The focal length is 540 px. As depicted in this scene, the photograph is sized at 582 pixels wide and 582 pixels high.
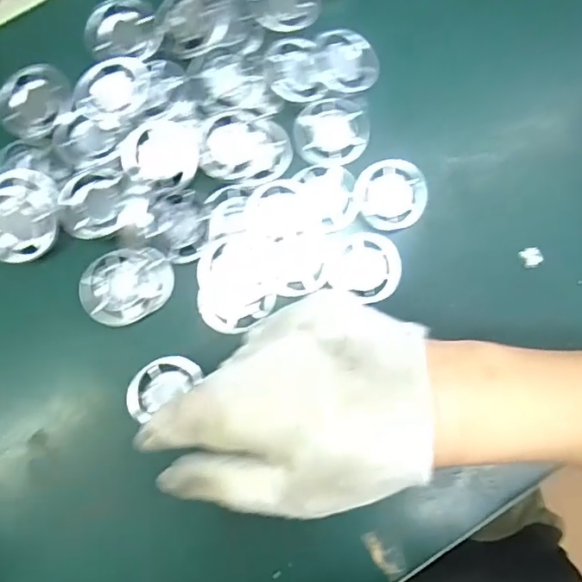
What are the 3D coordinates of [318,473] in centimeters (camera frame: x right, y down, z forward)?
(1.1, 7.2, 21.3)

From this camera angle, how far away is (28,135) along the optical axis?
306 mm

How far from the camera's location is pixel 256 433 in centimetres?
20.9

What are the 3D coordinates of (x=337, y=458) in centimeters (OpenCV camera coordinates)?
(1.8, 6.6, 21.1)

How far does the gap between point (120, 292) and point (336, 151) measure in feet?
0.483

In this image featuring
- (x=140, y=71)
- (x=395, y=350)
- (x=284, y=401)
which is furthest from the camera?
(x=140, y=71)

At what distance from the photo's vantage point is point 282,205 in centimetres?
30.3

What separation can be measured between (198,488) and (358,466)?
71mm

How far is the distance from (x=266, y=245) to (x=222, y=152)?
0.190ft

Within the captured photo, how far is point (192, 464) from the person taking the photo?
233mm

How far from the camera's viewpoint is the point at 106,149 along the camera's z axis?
305 millimetres

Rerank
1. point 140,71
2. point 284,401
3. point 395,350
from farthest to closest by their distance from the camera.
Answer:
point 140,71
point 395,350
point 284,401

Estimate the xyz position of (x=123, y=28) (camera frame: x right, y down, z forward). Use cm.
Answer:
(-9.8, -15.3, 31.3)

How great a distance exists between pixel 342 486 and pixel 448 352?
74mm

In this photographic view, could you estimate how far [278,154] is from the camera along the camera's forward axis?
0.311 metres

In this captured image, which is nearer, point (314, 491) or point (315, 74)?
point (314, 491)

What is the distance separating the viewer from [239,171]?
305 millimetres

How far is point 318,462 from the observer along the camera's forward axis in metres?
0.211

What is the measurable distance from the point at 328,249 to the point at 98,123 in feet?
0.484

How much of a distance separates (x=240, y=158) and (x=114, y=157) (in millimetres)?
71

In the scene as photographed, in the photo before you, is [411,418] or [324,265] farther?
[324,265]

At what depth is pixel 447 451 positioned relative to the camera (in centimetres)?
22.2

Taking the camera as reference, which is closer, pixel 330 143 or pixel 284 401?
pixel 284 401
